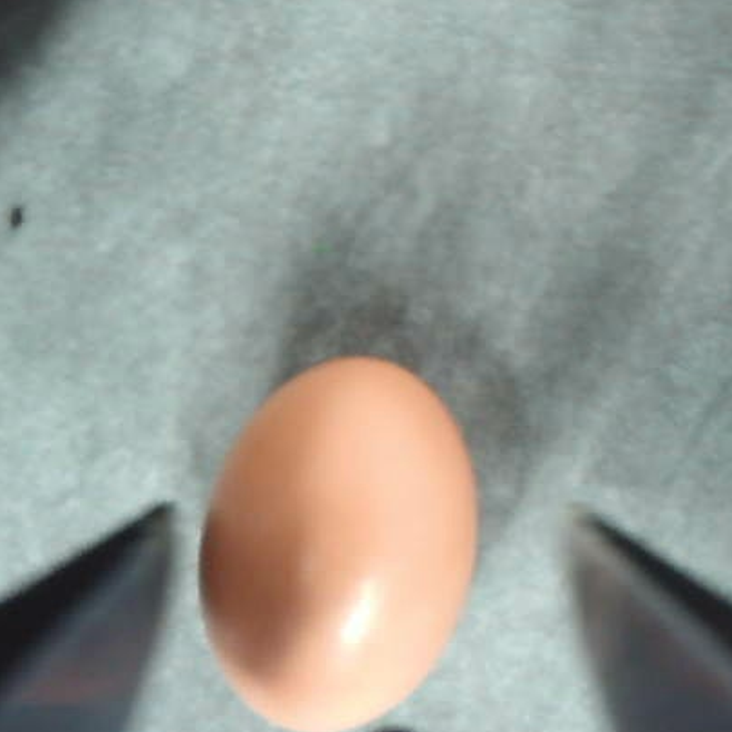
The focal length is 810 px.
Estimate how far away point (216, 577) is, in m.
0.122
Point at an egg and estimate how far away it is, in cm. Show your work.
Location: (339, 539)
Edges: (287, 727), (391, 363)
Span in the image = √((391 − 287)² + (727 − 363)²) = 379 px
Physical span ≈ 5.7 cm
Distance = focal length × physical span / span in the image = 810 × 5.7 / 379 = 12.2 cm
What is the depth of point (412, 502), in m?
0.117
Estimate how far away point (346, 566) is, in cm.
11.5
